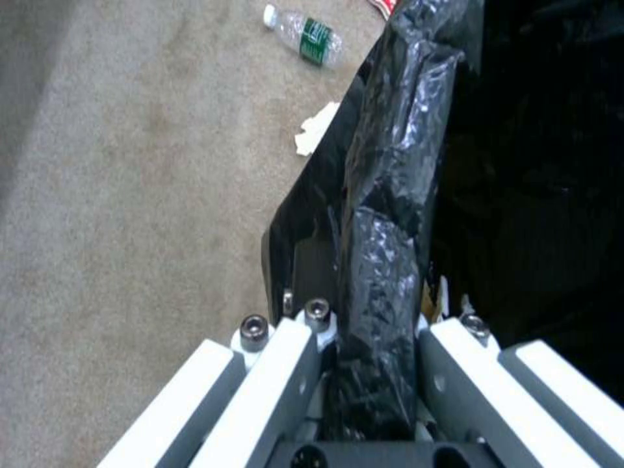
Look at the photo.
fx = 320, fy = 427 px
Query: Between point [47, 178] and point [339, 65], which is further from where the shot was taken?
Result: point [339, 65]
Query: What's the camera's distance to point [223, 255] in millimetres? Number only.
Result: 518
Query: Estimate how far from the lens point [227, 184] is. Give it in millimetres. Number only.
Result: 557
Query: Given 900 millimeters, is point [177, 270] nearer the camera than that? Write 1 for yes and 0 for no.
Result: 1
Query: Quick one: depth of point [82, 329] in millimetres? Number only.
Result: 440
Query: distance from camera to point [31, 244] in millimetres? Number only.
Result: 456
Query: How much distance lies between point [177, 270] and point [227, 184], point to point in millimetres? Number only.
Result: 138
